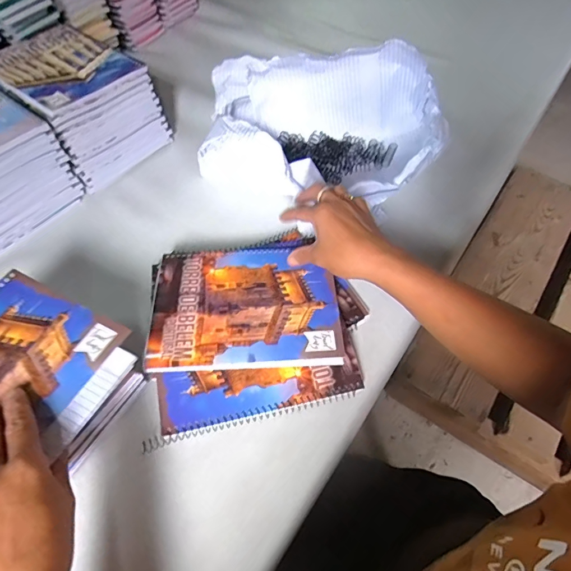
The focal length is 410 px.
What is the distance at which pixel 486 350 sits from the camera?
360 mm

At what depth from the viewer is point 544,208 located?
1.39 m

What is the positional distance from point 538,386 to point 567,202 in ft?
4.50

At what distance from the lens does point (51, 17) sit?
2.071 ft

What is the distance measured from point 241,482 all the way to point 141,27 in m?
0.84

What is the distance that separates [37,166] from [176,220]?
0.18 meters

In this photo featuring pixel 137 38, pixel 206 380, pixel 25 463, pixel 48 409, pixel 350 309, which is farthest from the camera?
pixel 137 38

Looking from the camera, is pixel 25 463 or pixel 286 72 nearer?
pixel 25 463

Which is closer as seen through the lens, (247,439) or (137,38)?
(247,439)

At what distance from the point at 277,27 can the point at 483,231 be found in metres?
0.89

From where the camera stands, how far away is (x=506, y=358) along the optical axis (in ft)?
1.16

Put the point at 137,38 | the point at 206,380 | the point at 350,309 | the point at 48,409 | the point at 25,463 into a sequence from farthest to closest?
the point at 137,38 → the point at 350,309 → the point at 206,380 → the point at 48,409 → the point at 25,463

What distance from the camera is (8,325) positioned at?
36.0 centimetres

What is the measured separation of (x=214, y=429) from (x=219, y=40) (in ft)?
2.63

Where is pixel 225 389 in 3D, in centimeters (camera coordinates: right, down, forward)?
(-5.8, 10.1, 39.3)

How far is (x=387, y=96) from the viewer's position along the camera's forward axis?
1.936 ft

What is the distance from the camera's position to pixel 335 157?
0.59m

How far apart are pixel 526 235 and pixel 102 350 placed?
4.560 feet

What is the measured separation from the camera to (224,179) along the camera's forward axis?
0.55 m

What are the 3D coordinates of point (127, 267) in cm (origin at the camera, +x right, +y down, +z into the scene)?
(-19.6, -2.3, 50.6)

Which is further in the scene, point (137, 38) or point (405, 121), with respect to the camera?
point (137, 38)

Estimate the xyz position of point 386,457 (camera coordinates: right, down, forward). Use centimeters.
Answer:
(27.4, 47.0, 110.7)

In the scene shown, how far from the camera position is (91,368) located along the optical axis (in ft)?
1.10
